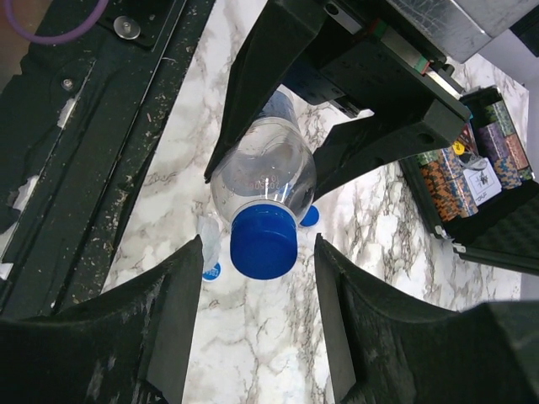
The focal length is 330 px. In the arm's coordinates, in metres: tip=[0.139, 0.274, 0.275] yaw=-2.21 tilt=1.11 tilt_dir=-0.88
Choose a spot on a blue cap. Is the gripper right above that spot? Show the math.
Blue cap: pixel (263, 237)
Going straight down, the gripper lands at: (258, 247)
Gap right in the image ≈ -0.003 m
Gap up in the image ≈ 0.004 m
Image right, in the arm's axes = (cos(yaw), sin(yaw)) = (cos(-2.21), sin(-2.21)) = (-0.597, -0.803)
Image up, in the arm's axes = (-sin(yaw), cos(yaw)) = (0.803, -0.597)
Move = gap right × image right + gap up × image up = -0.003 × (-0.597, -0.803) + 0.004 × (0.803, -0.597) = (0.005, 0.000) m
Target = tip + move = (0.139, 0.274) + (0.005, 0.000) = (0.144, 0.274) m
Distance to move = √(0.005² + 0.000²) = 0.005 m
Lined up (within 0.02 m)? 0.005 < 0.02, so yes
